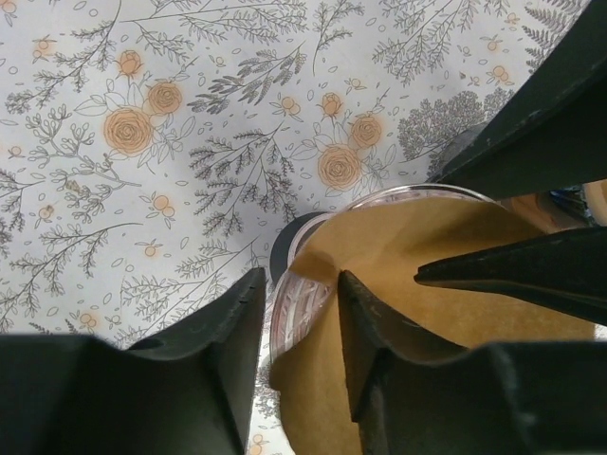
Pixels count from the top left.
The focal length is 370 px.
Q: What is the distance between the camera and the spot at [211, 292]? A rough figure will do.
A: The z-distance from the camera to the spot at [211, 292] is 0.32 m.
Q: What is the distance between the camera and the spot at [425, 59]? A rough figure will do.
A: The camera is separated from the spot at [425, 59] by 0.34 m.
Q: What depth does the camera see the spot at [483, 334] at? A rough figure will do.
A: From the lens, the spot at [483, 334] is about 0.15 m away.
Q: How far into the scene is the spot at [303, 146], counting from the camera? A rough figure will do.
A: Along the camera's viewing axis, the spot at [303, 146] is 0.33 m out.
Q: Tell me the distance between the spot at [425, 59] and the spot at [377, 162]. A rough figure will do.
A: From the spot at [425, 59] to the spot at [377, 162] it is 0.11 m.
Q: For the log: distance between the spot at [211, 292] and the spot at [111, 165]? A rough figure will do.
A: A string stretched from the spot at [211, 292] to the spot at [111, 165] would measure 0.14 m.
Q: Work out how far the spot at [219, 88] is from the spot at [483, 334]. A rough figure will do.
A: The spot at [219, 88] and the spot at [483, 334] sit about 0.28 m from each other.
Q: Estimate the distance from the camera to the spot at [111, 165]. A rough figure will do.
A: The estimated depth of the spot at [111, 165] from the camera is 0.31 m.
